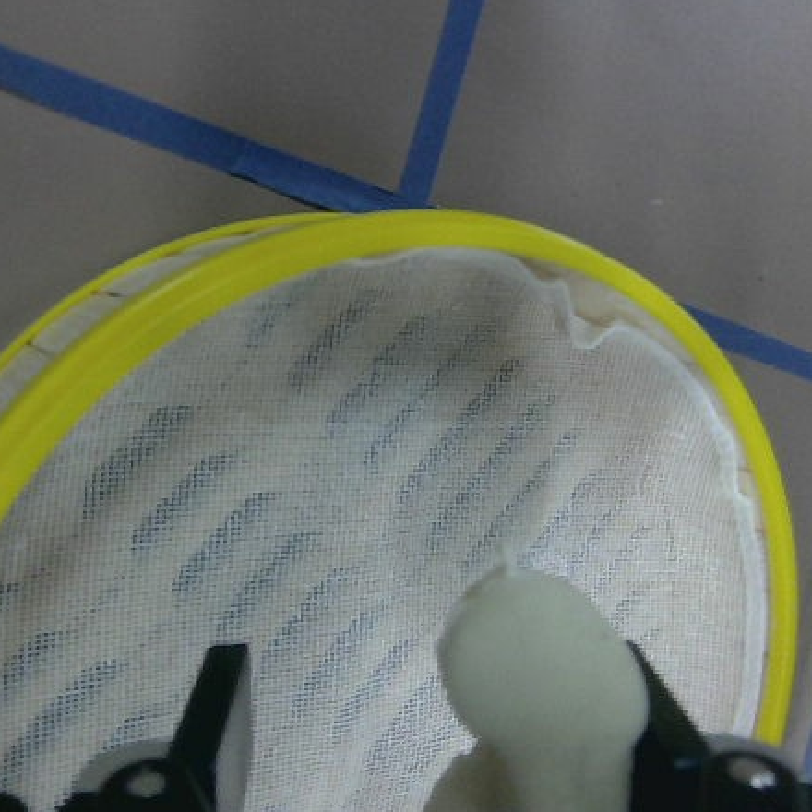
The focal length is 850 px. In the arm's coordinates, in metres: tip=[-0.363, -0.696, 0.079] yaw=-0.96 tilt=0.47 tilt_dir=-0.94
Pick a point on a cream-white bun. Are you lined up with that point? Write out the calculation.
Cream-white bun: at (543, 678)
Going straight down, the gripper lands at: (419, 684)
Gap right in the image ≈ 0.007 m
Gap up in the image ≈ 0.011 m
Image right, in the arm's axes = (cos(yaw), sin(yaw)) = (cos(-0.96), sin(-0.96)) = (0.574, -0.819)
Image up, in the arm's axes = (-sin(yaw), cos(yaw)) = (0.819, 0.574)
Move = gap right * image right + gap up * image up = 0.007 * (0.574, -0.819) + 0.011 * (0.819, 0.574) = (0.013, 0.001) m
Goal = tip + move = (-0.363, -0.696) + (0.013, 0.001) = (-0.350, -0.695) m
Length of the move = sqrt(0.013^2 + 0.001^2) = 0.013 m
Lined up (within 0.02 m)? 0.013 < 0.02, so yes
